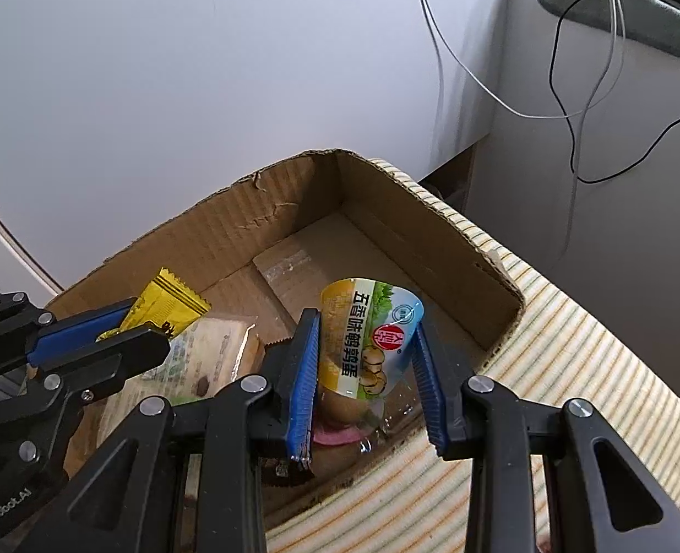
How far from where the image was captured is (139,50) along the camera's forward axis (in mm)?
155

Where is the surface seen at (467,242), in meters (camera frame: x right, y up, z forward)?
(0.063, 0.016, 0.158)

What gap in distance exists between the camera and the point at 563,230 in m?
0.494

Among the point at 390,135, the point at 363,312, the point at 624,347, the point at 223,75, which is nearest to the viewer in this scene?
the point at 363,312

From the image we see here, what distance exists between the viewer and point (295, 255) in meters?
0.239

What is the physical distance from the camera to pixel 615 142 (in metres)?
0.326

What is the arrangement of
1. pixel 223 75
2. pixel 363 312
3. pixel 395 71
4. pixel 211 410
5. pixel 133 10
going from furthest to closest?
pixel 395 71
pixel 223 75
pixel 133 10
pixel 363 312
pixel 211 410

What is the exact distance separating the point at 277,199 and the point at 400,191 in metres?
0.088

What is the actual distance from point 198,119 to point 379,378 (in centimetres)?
22.1

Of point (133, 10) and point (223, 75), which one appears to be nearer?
point (133, 10)

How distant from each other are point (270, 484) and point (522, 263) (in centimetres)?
21.6

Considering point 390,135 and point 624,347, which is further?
point 390,135

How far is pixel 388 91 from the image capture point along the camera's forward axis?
321 millimetres

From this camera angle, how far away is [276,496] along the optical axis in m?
0.156

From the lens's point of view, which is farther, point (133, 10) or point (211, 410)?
point (133, 10)

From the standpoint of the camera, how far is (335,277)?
0.227 meters

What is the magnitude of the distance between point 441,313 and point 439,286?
18 millimetres

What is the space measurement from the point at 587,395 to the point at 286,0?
344 mm

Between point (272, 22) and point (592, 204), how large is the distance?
50.9 centimetres

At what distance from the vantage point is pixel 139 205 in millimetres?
231

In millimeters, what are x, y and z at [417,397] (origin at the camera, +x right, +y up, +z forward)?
(42, -69, 179)

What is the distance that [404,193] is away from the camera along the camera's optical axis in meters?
0.185

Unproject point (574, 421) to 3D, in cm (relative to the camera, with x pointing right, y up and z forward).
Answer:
(5.3, -3.6, 6.0)
